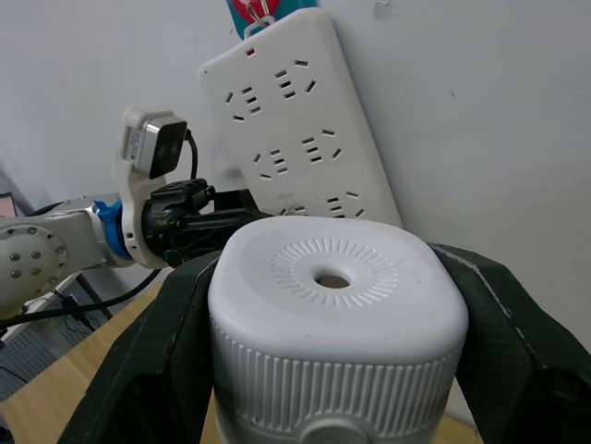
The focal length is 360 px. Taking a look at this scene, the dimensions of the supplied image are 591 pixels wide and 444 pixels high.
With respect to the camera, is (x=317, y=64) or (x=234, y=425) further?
(x=317, y=64)

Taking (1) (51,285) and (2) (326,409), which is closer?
(2) (326,409)

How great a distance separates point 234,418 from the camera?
0.072 m

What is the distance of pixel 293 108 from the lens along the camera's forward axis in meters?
0.232

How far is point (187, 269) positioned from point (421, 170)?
0.636ft

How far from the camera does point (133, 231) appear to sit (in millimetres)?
243

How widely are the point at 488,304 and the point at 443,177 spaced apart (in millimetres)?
177

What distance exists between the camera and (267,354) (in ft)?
0.207

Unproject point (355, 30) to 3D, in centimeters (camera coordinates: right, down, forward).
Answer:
(3.6, -11.5, 21.8)

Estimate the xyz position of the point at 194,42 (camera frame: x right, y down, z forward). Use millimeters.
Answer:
(-89, -156, 314)

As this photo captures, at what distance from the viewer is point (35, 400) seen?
530 millimetres

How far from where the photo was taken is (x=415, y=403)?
0.066 meters

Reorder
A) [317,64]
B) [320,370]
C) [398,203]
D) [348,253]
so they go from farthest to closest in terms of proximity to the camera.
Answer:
1. [398,203]
2. [317,64]
3. [348,253]
4. [320,370]

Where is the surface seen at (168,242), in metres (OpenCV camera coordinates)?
(-0.087, 0.015, 0.247)

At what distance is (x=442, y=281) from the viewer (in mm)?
79

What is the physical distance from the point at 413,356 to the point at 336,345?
0.045 ft

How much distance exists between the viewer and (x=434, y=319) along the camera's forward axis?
0.224 feet

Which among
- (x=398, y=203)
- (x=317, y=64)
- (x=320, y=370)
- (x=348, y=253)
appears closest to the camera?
(x=320, y=370)

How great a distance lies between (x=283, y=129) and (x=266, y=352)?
20.0cm

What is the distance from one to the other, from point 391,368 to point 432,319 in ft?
0.043

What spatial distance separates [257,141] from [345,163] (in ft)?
0.228

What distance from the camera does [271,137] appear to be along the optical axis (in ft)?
0.826
